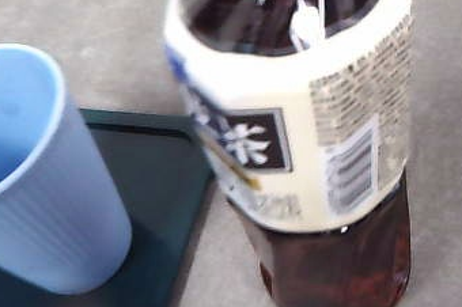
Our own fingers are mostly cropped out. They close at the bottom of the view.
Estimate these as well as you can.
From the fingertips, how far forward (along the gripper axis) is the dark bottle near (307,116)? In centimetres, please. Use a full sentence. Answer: Only counting the approach direction, the dark bottle near (307,116) is forward of the fingertip plane by 3.7cm.
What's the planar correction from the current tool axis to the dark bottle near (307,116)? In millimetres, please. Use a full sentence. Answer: The in-plane displacement from the gripper axis to the dark bottle near (307,116) amounts to 28mm right and 28mm up.
